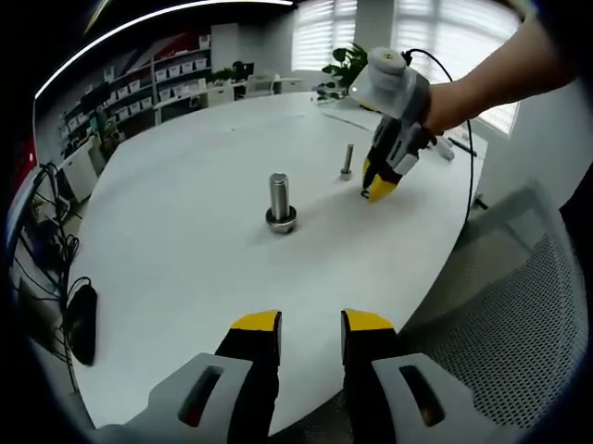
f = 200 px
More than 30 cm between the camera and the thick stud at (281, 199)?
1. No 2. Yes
1
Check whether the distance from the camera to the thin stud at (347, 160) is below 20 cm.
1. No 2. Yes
1
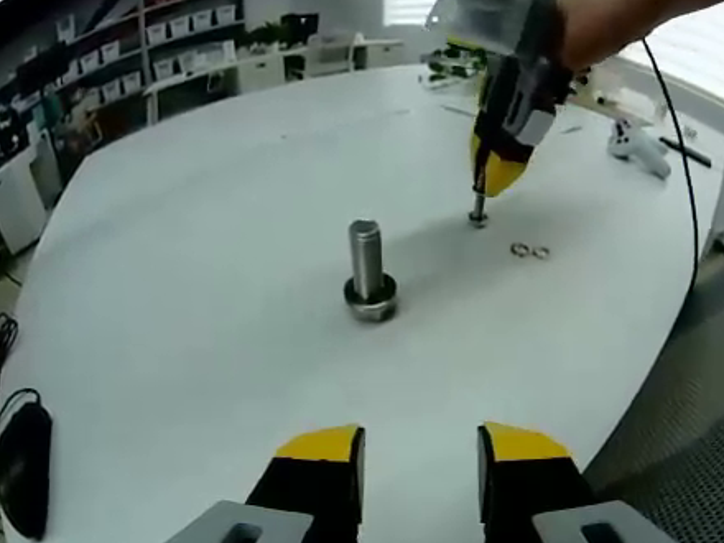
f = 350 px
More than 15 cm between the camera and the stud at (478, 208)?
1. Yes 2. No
1
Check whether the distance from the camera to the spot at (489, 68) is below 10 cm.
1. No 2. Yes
1
